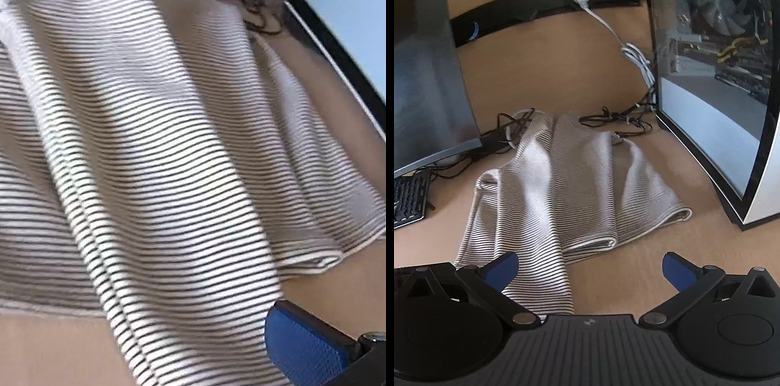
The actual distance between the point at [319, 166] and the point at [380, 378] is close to 12.2 inches.
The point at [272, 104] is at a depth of 16.4 inches.
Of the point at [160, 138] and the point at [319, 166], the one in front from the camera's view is the point at [160, 138].
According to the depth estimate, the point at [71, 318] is 8.7 inches from the camera.
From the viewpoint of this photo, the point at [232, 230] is 10.5 inches away.
